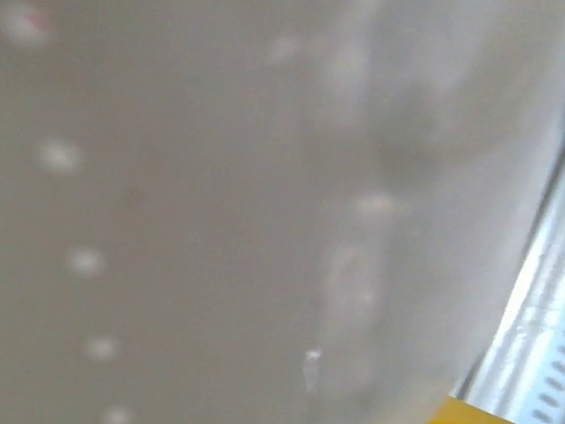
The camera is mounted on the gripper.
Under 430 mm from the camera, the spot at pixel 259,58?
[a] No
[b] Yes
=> [b]
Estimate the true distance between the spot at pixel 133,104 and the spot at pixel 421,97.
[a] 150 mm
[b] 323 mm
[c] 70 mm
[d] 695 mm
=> [a]
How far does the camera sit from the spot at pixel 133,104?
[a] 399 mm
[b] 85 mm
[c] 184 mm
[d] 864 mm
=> [c]
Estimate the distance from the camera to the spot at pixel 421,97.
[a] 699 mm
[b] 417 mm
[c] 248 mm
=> [c]
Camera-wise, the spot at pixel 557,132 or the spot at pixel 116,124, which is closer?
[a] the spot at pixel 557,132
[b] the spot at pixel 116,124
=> [b]
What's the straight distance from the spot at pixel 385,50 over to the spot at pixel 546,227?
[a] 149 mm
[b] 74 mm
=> [a]
